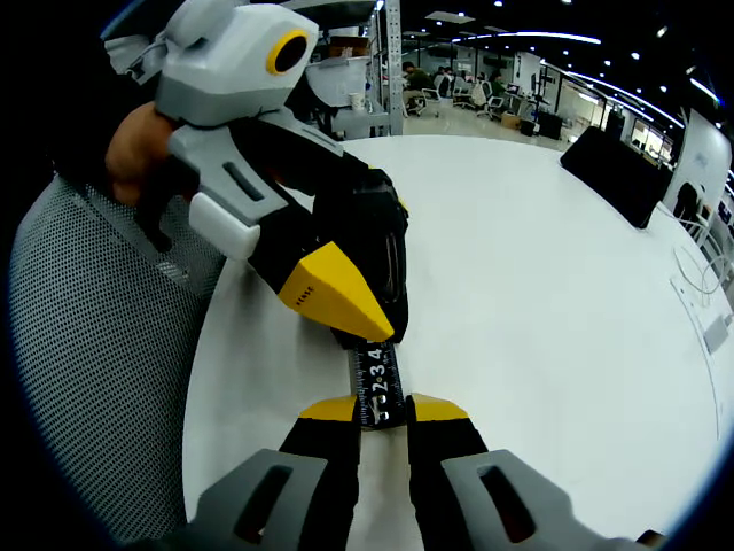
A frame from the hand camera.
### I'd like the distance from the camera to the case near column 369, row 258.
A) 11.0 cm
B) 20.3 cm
A

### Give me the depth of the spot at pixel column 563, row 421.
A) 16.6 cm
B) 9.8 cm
B

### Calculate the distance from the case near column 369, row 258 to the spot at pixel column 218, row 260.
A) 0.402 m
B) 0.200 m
B

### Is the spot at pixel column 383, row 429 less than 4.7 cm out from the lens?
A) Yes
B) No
B

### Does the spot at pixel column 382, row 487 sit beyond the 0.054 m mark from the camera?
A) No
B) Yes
B

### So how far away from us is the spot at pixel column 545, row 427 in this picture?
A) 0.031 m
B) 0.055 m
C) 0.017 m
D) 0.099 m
D

